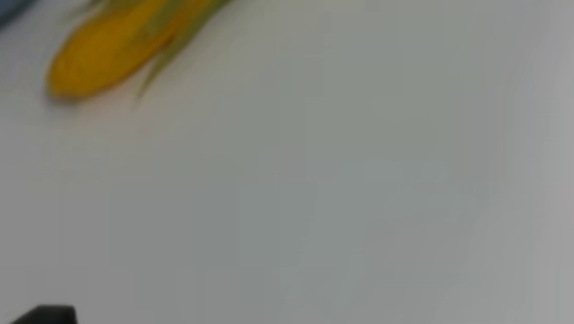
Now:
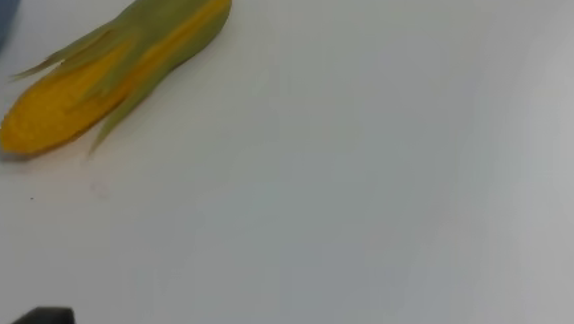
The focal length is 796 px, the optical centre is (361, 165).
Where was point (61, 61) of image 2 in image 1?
[109, 0]
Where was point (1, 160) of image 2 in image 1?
[52, 102]
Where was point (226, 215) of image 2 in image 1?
[275, 161]
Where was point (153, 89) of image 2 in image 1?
[201, 28]
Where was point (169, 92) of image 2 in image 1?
[217, 30]
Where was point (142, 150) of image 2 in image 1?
[191, 92]
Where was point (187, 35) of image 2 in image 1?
out of view
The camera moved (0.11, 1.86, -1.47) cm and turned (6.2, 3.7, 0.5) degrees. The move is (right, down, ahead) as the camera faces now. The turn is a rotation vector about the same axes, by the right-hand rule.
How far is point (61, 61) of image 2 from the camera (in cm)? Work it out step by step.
Match in image 1: (109, 0)
Lens distortion: small
Without the rotation = (109, 0) rotated by (-6.2, -3.7, -0.5) degrees = (55, 88)
Disparity in y = 88 - 61 = 27 px
Pixels from centre = 88 - 165 = -77 px
Depth = (focal length · move down - pixels from centre · move ahead) / disparity = (796 · 1.86 - (-77) · (-1.47)) / 27 = (1480.56 - 113.19) / 27 = 1367.37 / 27 = 50.6 cm
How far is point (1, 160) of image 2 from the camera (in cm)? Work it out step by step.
Match in image 1: (52, 102)
Lens distortion: small
Without the rotation = (52, 102) rotated by (-6.2, -3.7, -0.5) degrees = (-8, 191)
Disparity in y = 191 - 160 = 31 px
Pixels from centre = 191 - 165 = 26 px
Depth = (focal length · move down - pixels from centre · move ahead) / disparity = (796 · 1.86 - 26 · (-1.47)) / 31 = (1480.56 - (-38.22)) / 31 = 1518.78 / 31 = 49.0 cm
